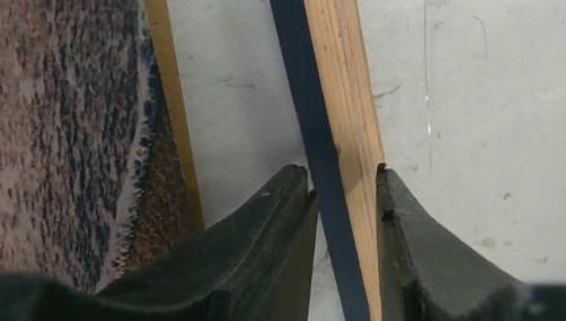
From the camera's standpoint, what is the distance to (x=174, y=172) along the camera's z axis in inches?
5.73

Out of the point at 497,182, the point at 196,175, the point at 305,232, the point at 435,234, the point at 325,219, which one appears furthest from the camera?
the point at 497,182

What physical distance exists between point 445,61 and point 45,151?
12.4 centimetres

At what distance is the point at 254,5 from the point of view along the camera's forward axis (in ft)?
0.49

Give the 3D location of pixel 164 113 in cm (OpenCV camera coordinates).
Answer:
(-2.7, -1.1, 13.9)

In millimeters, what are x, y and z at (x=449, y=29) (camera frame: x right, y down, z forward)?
(56, -44, 183)

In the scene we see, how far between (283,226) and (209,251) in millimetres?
18

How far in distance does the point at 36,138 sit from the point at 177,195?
3.5 centimetres

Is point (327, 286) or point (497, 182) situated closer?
point (327, 286)

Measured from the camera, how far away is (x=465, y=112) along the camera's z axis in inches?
7.80

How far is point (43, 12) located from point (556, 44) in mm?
182

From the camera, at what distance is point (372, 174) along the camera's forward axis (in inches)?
6.39

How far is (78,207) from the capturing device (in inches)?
5.48

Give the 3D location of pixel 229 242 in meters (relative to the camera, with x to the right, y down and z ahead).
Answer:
(-0.008, 0.013, 0.095)

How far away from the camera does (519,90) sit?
0.21m

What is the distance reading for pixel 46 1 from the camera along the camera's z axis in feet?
0.40

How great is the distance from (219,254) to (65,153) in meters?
0.06

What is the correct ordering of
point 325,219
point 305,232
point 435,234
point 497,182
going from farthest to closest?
point 497,182, point 325,219, point 305,232, point 435,234

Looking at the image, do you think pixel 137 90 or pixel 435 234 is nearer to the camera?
pixel 435 234

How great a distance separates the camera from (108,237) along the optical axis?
145 millimetres

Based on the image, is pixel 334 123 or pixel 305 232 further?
pixel 334 123

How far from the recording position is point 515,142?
217 millimetres

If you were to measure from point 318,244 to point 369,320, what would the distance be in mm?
37
